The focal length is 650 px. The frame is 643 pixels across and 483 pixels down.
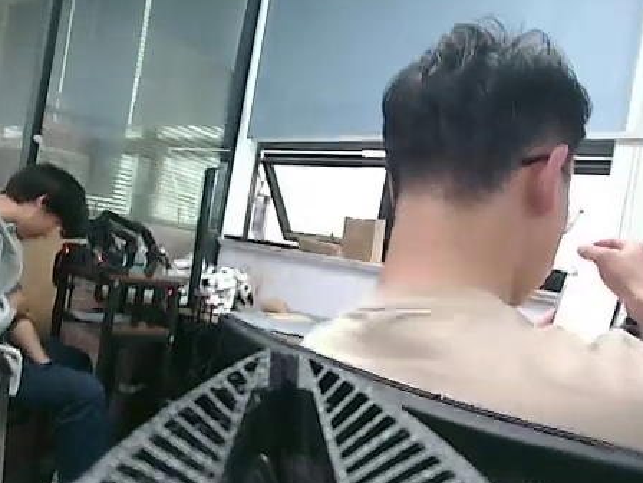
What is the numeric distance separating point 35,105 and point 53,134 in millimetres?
191

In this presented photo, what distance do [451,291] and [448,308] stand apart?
2.1 cm

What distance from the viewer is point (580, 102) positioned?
1.791 feet

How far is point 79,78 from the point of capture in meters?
3.025

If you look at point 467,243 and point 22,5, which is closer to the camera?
point 467,243

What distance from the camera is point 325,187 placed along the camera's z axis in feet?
10.048

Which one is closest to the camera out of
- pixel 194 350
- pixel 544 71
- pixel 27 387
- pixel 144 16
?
pixel 544 71

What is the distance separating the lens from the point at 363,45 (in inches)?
113.39

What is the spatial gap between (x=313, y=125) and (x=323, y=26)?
468mm

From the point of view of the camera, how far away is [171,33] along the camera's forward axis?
3261 millimetres

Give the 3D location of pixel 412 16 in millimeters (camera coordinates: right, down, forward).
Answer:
(376, -927, 2708)

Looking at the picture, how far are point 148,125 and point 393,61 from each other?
1276 millimetres

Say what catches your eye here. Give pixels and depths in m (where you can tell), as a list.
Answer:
- small brown box (363, 240): 2.730 m
- big blue blind (454, 3): 2.568 m
- window (326, 199)

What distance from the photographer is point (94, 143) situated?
3099 millimetres

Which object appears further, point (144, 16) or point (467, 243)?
point (144, 16)

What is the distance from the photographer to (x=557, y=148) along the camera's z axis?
53.5cm

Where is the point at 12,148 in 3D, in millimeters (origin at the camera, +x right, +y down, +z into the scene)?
(-1295, -387, 2770)

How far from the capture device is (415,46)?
2677 millimetres
